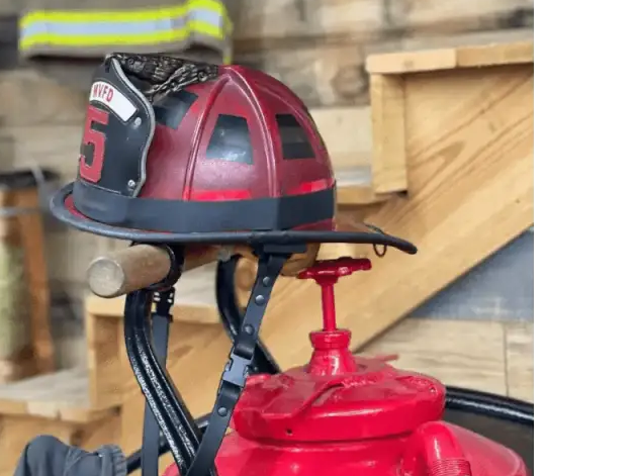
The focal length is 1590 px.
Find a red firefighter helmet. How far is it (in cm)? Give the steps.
Position in the image: (200, 160)
Opposite edges: (85, 135), (413, 248)
Size in the image = sqrt((413 - 85)^2 + (248 - 135)^2) = 347 px
Actual size ≈ 35.4 cm
Depth = focal length * actual size / size in the image = 1590 * 35.4 / 347 = 162.2 cm
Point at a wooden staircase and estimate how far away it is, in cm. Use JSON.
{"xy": [387, 184], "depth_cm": 215.7}
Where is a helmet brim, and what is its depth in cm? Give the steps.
Position in the image: (227, 238)
Opposite edges: (51, 210), (415, 247)
Size in the image = sqrt((415 - 51)^2 + (247 - 210)^2) = 366 px
Actual size ≈ 37.4 cm
Depth = focal length * actual size / size in the image = 1590 * 37.4 / 366 = 162.5 cm
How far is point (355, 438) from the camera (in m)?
1.672
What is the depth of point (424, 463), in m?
1.628
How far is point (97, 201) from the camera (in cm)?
165.3
